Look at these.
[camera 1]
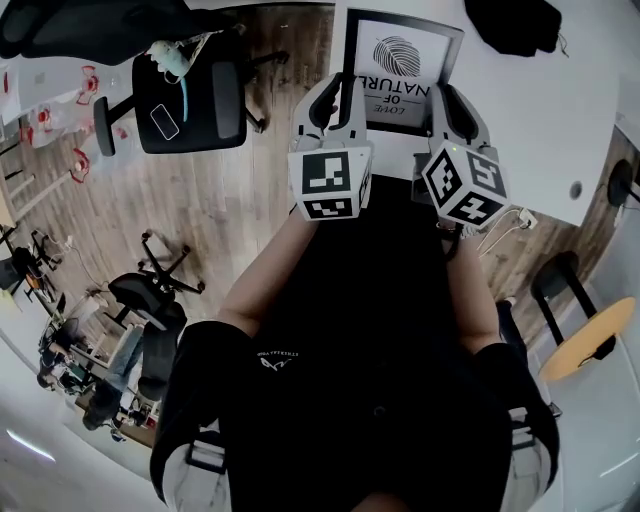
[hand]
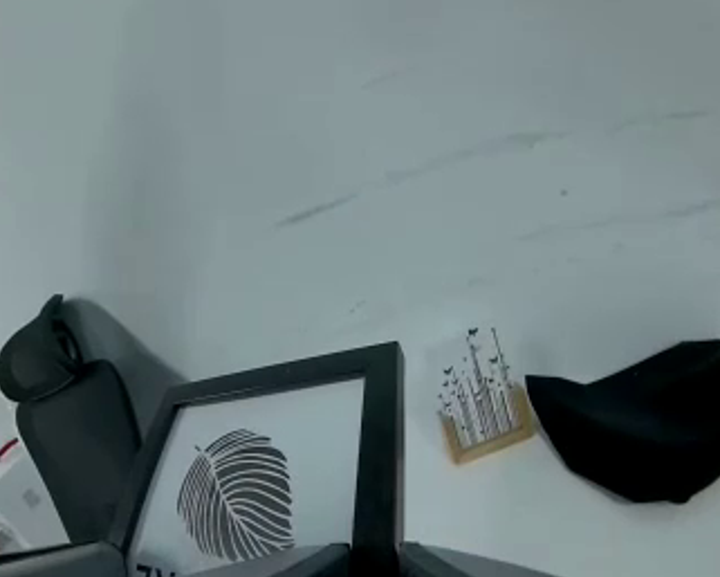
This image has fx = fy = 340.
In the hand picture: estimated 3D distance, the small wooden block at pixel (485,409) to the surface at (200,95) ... 21.3 in.
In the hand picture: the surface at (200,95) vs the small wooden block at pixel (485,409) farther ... The surface at (200,95).
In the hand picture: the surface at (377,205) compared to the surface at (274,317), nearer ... The surface at (377,205).
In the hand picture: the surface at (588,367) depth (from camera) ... 15.2 in.
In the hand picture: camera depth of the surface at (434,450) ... 15.1 in.
